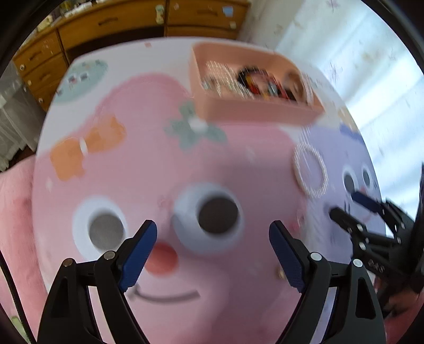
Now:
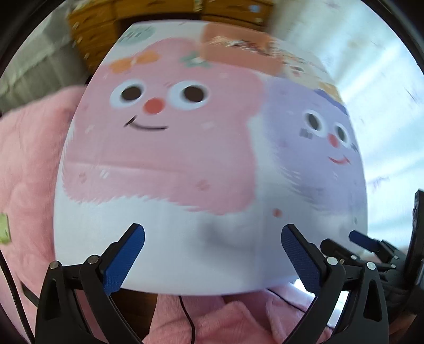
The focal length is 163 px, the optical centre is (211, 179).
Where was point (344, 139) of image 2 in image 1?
[368, 182]
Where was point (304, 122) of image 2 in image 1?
[343, 192]
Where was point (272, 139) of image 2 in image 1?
[323, 242]
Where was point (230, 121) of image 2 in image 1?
hidden
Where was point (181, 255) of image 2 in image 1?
out of view
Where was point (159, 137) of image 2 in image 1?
[194, 307]
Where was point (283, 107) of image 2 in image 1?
[325, 183]
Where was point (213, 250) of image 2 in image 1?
out of view
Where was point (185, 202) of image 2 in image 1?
out of view
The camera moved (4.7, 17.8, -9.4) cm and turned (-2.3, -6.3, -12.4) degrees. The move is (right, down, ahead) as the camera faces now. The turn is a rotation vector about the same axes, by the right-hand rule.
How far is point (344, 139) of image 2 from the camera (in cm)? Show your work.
Match in image 1: (368, 182)
Lens distortion: too large to triangulate
Depth by eye: about 29.4 cm
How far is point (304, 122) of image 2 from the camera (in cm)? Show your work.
Match in image 1: (343, 192)
Lens distortion: too large to triangulate
Depth by eye: about 27.6 cm
